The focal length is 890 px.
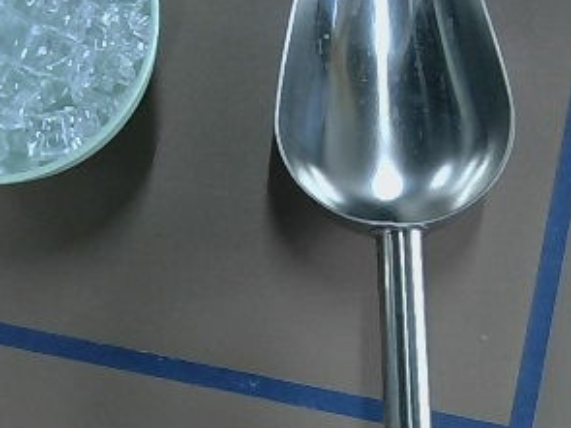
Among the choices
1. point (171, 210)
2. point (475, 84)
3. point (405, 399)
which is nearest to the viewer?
point (405, 399)

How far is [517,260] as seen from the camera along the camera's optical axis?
0.397 metres

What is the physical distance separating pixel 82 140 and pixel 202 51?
80mm

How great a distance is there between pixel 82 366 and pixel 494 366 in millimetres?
183

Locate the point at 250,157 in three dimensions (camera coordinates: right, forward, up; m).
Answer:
(-0.016, 0.409, 0.025)

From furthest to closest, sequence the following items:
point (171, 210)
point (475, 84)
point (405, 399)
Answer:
point (171, 210), point (475, 84), point (405, 399)

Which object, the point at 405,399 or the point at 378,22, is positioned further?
the point at 378,22

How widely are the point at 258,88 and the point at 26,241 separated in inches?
4.98

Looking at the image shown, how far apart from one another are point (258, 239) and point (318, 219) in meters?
0.028

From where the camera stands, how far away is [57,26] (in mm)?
383

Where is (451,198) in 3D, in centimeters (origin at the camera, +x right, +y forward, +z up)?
(6.8, 36.5, 0.6)

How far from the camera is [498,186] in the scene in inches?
15.84

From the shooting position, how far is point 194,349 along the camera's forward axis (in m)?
0.397

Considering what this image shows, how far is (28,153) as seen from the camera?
36.9cm

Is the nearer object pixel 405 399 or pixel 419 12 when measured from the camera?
pixel 405 399

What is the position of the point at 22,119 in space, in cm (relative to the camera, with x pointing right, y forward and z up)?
(-10.9, 37.5, 3.9)

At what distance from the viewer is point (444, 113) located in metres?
0.378

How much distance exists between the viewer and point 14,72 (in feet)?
1.254

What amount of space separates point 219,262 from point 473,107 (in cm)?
12.9

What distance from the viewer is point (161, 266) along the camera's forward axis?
40.3 cm

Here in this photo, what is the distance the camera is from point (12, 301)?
0.403 m

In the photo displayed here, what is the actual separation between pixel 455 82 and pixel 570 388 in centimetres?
14.2

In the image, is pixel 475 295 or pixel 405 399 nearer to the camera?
pixel 405 399
